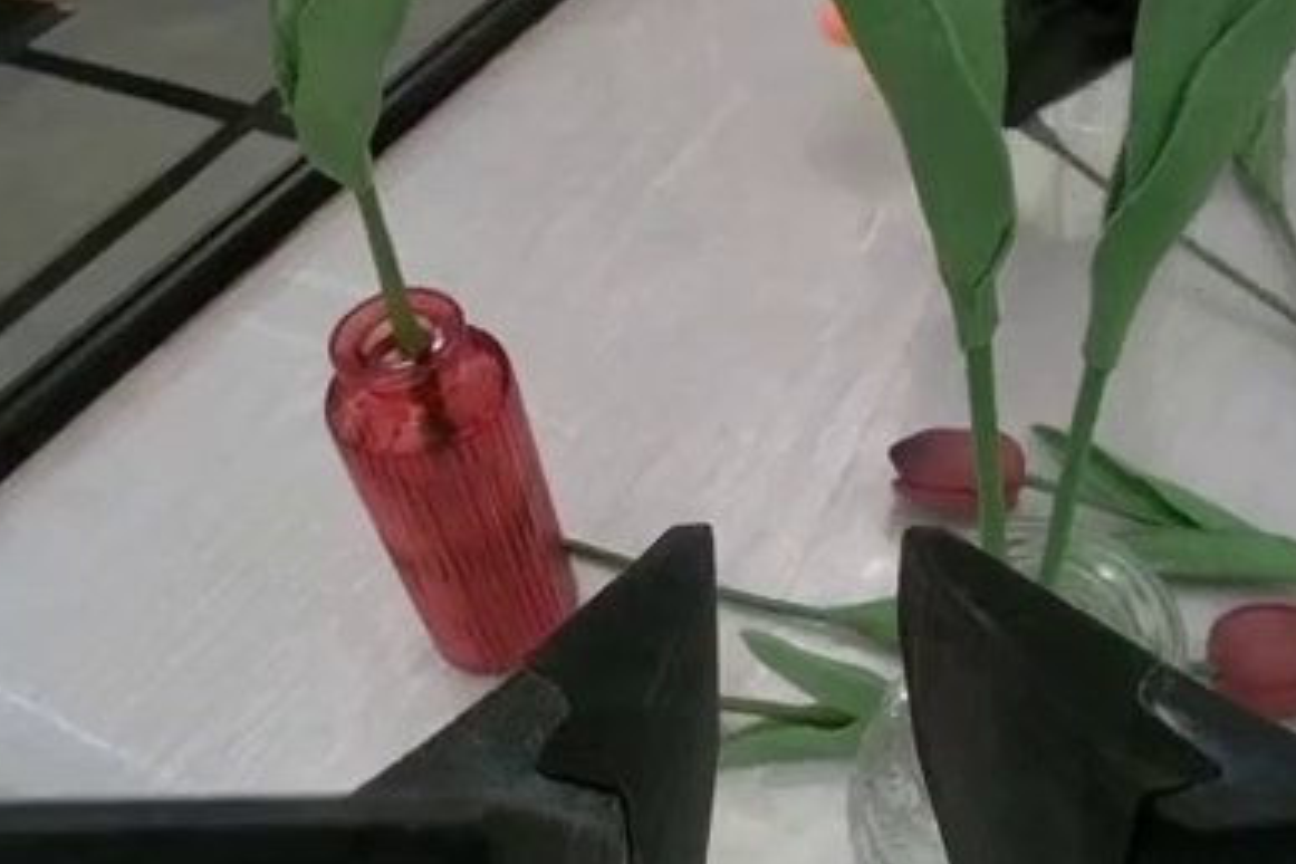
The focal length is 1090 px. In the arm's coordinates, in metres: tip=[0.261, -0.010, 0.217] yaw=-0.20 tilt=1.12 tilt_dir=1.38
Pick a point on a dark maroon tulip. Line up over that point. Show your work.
Dark maroon tulip: pixel (1287, 651)
Going straight down, the gripper lands: below the image
Offset right in the image ≈ 0.153 m
Offset up in the image ≈ 0.103 m
Image right, in the arm's axes = (cos(yaw), sin(yaw)) = (cos(-0.20), sin(-0.20)) = (0.980, -0.199)
Image up, in the arm's axes = (-sin(yaw), cos(yaw)) = (0.199, 0.980)
Move = offset right · image right + offset up · image up = 0.153 · (0.980, -0.199) + 0.103 · (0.199, 0.980) = (0.170, 0.070) m
Target = tip + move = (0.261, -0.010) + (0.170, 0.070) = (0.431, 0.060) m
Distance to move = √(0.170² + 0.070²) = 0.184 m
Lined up already (within 0.02 m)? 0.184 ≥ 0.02, so no
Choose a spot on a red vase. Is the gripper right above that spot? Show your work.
Red vase: pixel (433, 430)
Going straight down, the gripper lands: below the image
Offset right in the image ≈ -0.086 m
Offset up in the image ≈ 0.127 m
Image right, in the arm's axes = (cos(yaw), sin(yaw)) = (cos(-0.20), sin(-0.20)) = (0.980, -0.199)
Image up, in the arm's axes = (-sin(yaw), cos(yaw)) = (0.199, 0.980)
Move = offset right · image right + offset up · image up = -0.086 · (0.980, -0.199) + 0.127 · (0.199, 0.980) = (-0.059, 0.142) m
Target = tip + move = (0.261, -0.010) + (-0.059, 0.142) = (0.202, 0.132) m
Distance to move = √((-0.059)² + 0.142²) = 0.154 m
Lined up (within 0.02 m)? 0.154 ≥ 0.02, so no
